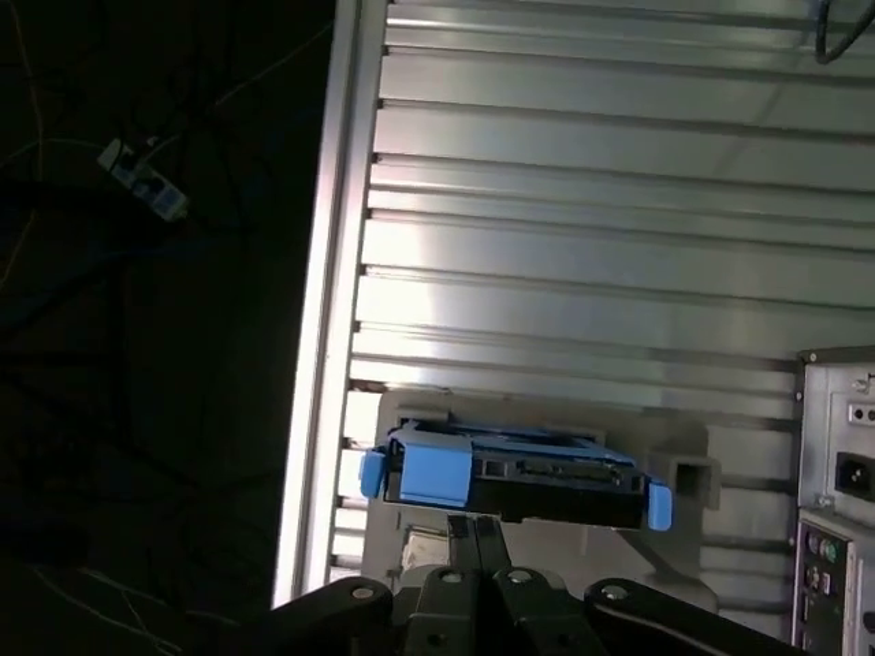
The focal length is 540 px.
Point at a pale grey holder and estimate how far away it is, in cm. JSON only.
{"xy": [680, 481], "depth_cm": 33.5}
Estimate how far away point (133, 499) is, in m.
1.19
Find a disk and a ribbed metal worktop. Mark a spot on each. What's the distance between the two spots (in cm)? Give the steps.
Disk: at (548, 481), depth ≈ 20.9 cm
Ribbed metal worktop: at (574, 274), depth ≈ 36.6 cm
Gap across the image ≈ 11.1 cm
Depth gap = 36.6 - 20.9 = 15.7 cm
Straight-line distance = sqrt(gap across the image^2 + depth gap^2) = sqrt(11.1^2 + 15.7^2) = 19.2 cm
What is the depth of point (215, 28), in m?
1.27
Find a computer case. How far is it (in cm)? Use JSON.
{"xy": [838, 525], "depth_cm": 30.5}
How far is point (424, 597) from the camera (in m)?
0.10
